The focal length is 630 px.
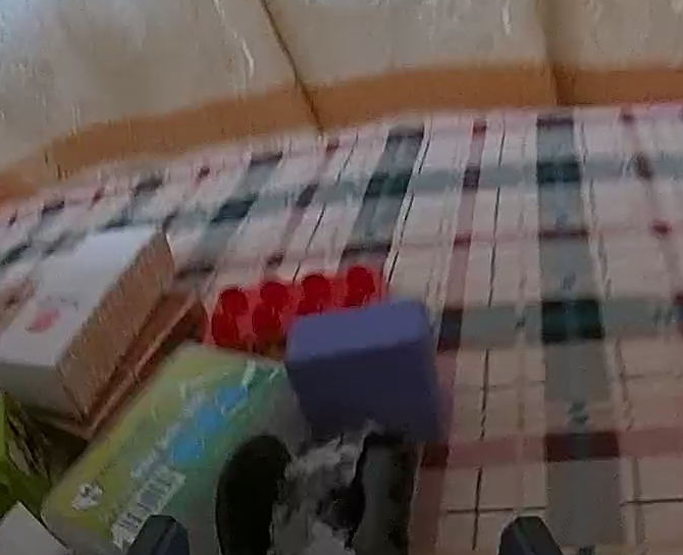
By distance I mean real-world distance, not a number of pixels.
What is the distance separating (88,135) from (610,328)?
389 millimetres

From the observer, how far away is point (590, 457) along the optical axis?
0.517 ft

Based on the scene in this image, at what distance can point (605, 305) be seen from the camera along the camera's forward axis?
206 millimetres

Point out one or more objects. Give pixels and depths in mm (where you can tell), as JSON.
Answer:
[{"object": "purple block", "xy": [365, 377], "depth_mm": 166}, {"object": "green box", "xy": [181, 449], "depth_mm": 165}, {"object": "red studded brick", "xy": [294, 301]}, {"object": "white box", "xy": [80, 326], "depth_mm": 199}]

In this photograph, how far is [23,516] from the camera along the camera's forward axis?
16.2cm

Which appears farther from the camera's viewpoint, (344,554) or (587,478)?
(587,478)

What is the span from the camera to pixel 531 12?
314 millimetres

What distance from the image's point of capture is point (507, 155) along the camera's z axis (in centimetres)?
31.1

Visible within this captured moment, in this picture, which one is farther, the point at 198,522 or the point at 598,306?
the point at 598,306

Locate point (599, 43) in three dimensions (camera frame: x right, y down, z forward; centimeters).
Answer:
(14.3, -13.5, 31.5)

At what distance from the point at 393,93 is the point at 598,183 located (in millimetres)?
142

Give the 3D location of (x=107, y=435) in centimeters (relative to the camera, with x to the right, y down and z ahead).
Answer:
(-7.1, 4.6, 17.7)

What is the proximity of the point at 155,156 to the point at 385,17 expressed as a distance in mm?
187

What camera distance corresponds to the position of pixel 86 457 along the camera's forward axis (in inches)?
6.74

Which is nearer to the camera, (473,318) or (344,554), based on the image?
(344,554)

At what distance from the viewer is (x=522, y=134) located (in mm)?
326

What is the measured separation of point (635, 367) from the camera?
0.179m

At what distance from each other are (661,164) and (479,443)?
0.185 m
